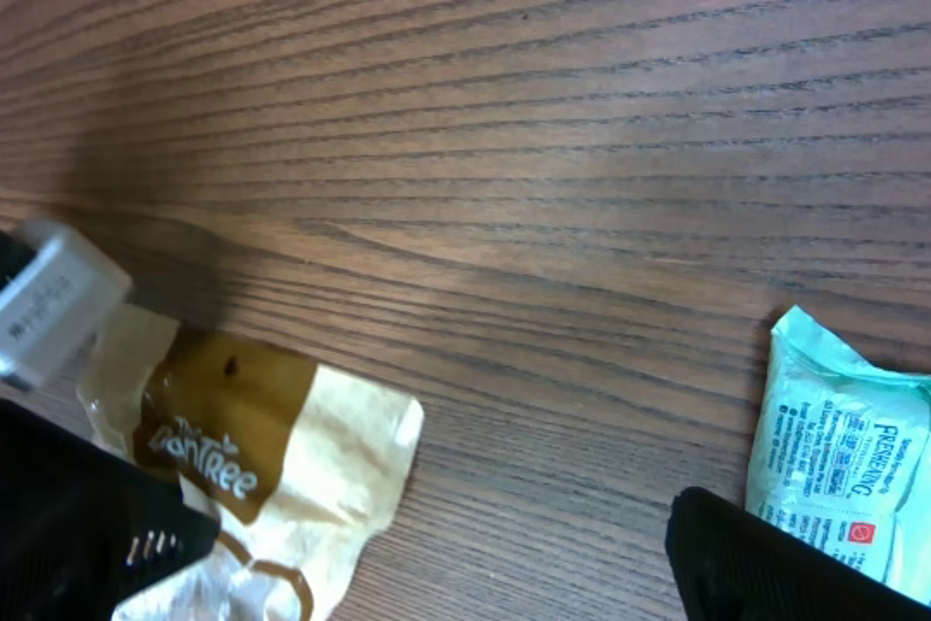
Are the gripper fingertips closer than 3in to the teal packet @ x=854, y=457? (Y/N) N
